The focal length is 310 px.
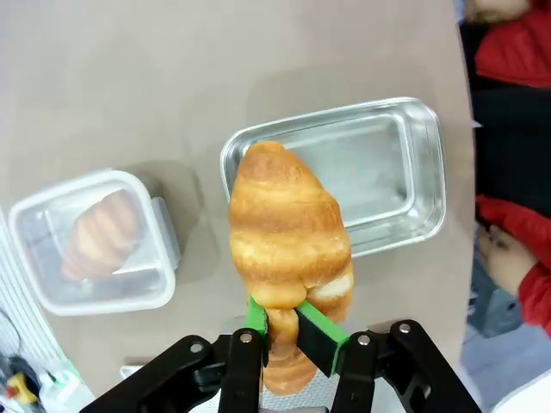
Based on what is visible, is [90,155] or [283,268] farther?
[90,155]

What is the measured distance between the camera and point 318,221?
121 millimetres

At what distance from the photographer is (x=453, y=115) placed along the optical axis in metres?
0.28

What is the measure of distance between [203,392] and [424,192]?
0.871 feet

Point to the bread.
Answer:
(288, 227)

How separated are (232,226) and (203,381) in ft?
0.20

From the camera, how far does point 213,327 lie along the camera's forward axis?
1.163ft

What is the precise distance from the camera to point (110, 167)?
299 mm

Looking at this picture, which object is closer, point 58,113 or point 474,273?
point 58,113

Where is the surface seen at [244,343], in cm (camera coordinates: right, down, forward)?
(-1.0, 4.3, 9.6)

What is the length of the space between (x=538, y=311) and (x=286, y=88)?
0.40m

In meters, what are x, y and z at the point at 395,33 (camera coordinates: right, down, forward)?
(0.118, -0.177, 0.259)

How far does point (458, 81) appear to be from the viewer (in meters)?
0.27

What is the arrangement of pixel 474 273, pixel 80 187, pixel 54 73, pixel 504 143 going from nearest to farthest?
pixel 80 187 → pixel 54 73 → pixel 504 143 → pixel 474 273

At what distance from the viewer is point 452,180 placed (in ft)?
0.99

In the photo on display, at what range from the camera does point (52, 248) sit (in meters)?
0.31

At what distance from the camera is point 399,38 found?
0.26 m

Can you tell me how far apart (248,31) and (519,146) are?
32.2cm
